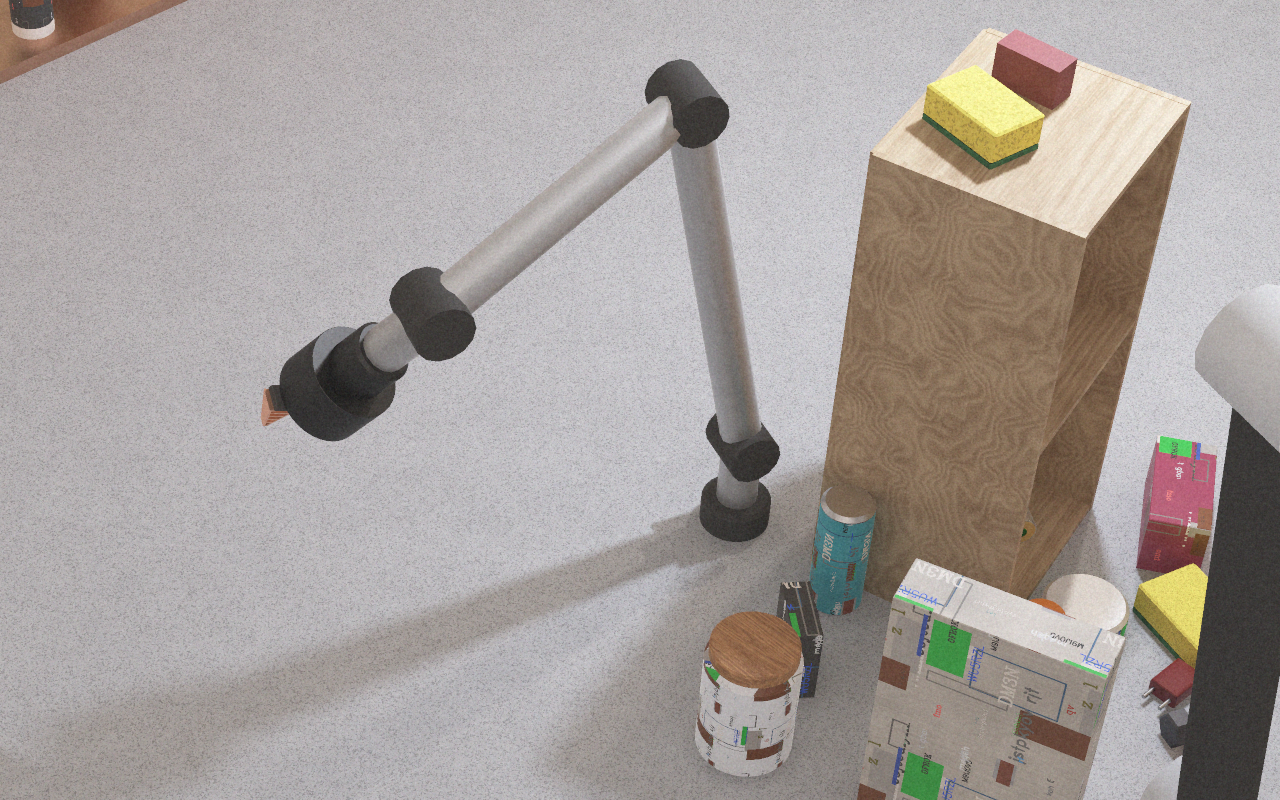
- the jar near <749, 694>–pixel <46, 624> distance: 2.2 feet
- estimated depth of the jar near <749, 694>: 7.5 feet
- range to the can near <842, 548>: 8.0 feet
